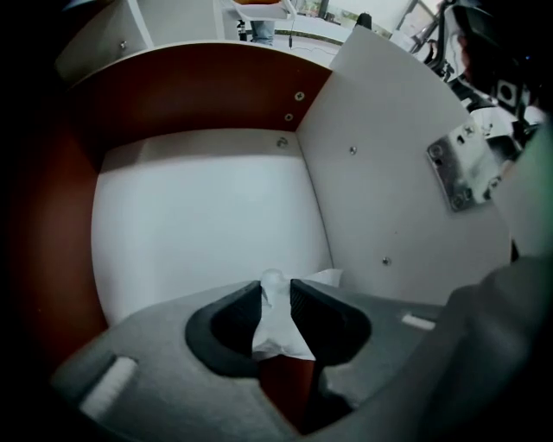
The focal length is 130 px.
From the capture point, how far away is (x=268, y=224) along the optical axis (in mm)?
127

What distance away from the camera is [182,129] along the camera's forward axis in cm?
11.3

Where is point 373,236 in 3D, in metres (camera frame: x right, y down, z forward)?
(0.084, 0.014, 0.097)

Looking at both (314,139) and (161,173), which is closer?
(161,173)

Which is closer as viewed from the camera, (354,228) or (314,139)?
(354,228)

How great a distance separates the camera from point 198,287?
0.10 metres

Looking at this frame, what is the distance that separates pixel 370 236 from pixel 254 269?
0.11m

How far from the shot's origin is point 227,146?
130 millimetres

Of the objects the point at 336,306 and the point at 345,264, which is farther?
the point at 345,264

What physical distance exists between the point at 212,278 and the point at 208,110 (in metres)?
0.17

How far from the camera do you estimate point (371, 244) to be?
10.0 centimetres

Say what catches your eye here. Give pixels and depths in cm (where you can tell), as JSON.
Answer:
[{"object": "crumpled tissue", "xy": [279, 328]}, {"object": "open drawer", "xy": [199, 206], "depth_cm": 11.0}]

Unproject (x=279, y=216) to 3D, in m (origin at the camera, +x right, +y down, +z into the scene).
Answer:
(0.004, -0.004, 0.131)

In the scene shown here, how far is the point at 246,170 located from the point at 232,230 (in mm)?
65

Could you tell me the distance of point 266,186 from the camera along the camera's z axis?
13.3 centimetres

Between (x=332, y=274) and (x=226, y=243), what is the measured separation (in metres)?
0.12

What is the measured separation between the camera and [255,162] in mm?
135

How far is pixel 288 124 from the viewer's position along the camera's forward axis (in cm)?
14.7
